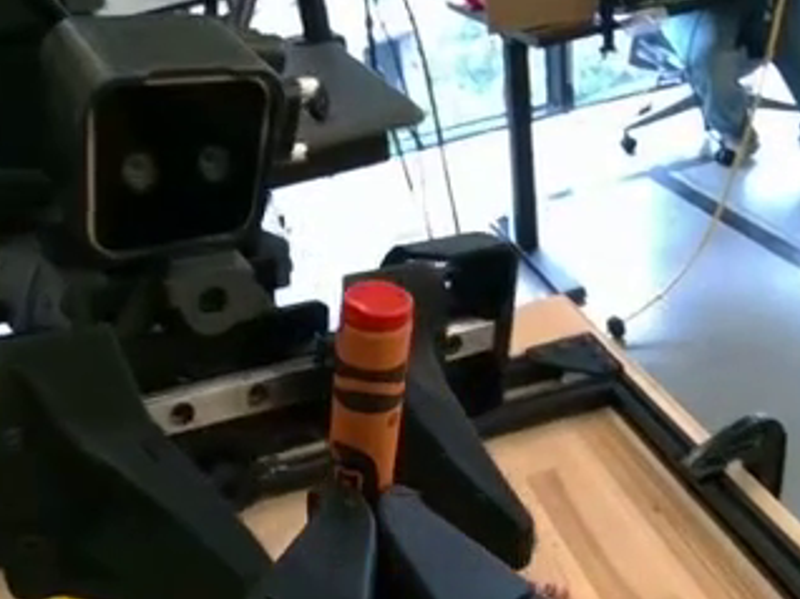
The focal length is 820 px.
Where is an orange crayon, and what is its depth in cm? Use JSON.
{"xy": [376, 308], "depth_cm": 9.2}
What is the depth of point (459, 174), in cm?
329.4
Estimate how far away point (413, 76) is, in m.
3.434
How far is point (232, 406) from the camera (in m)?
0.198
